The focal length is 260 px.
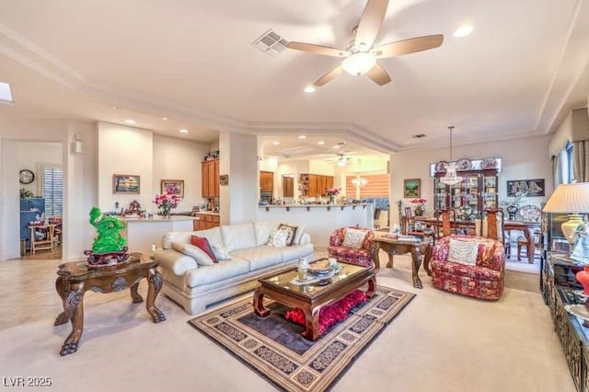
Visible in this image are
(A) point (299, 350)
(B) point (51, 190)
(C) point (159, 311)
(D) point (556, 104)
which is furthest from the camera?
(B) point (51, 190)

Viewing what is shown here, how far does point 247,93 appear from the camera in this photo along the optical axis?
404cm

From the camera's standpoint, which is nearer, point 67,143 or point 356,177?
point 67,143

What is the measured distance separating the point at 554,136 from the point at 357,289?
6003 millimetres

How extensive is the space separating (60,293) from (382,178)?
11425mm

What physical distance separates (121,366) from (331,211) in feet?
17.9

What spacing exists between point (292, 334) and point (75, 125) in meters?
6.02

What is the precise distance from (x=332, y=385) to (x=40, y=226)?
7756 mm

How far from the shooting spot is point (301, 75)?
3.44 metres

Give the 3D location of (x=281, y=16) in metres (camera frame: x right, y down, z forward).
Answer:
(-0.12, -1.56, 2.29)

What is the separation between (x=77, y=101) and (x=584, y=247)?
267 inches

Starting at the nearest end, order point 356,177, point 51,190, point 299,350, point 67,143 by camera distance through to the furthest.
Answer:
1. point 299,350
2. point 67,143
3. point 51,190
4. point 356,177

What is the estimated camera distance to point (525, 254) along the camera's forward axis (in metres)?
5.86

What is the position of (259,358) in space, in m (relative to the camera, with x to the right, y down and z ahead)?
(-0.29, 1.37, 2.23)

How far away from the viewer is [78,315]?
2412 millimetres

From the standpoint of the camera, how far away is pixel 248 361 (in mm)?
2193

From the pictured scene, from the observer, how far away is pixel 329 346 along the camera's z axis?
2387mm

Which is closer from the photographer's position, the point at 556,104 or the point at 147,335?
the point at 147,335

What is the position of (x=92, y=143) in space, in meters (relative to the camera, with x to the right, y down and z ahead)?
(-4.26, -1.12, 5.58)

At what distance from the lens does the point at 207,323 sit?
2791 mm

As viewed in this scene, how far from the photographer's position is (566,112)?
14.7 feet

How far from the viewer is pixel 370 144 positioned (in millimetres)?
7043

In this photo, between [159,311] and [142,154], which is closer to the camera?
[159,311]
